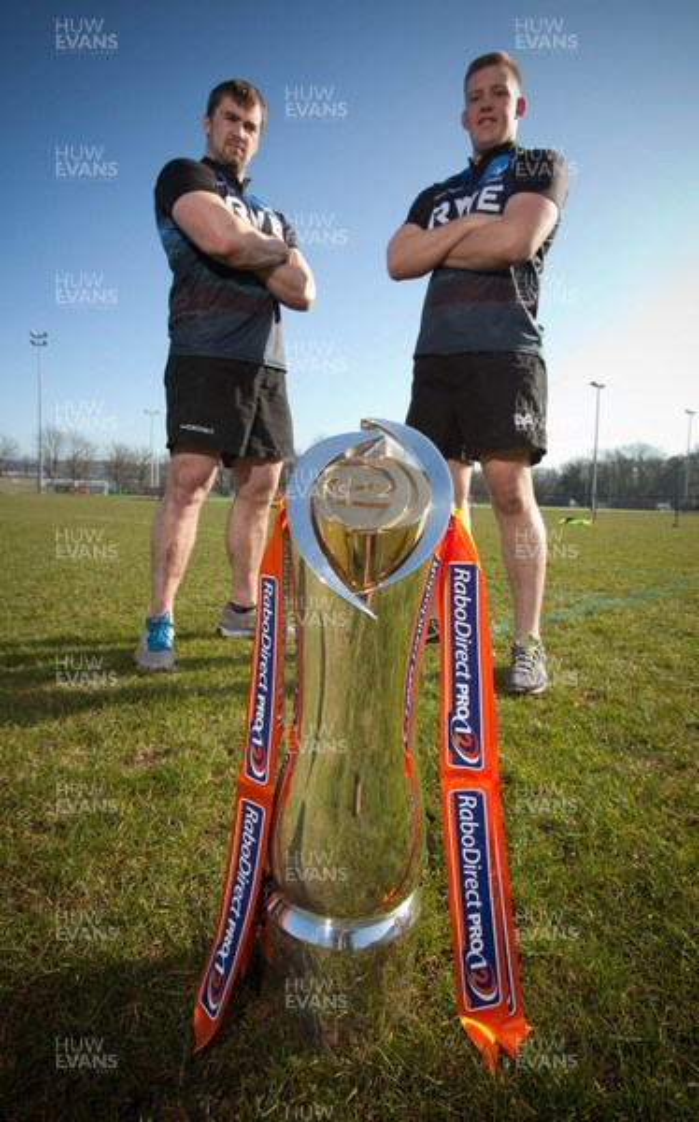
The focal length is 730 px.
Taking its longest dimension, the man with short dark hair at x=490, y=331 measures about 1.65 m.
